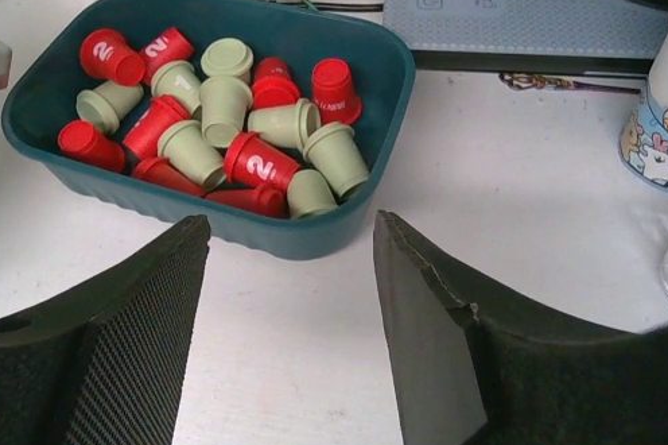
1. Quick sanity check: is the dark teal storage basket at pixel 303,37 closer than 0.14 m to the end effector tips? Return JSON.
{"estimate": false}
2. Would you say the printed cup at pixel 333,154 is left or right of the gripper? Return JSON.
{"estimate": "right"}
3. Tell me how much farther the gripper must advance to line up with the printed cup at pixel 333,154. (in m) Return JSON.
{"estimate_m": 0.131}
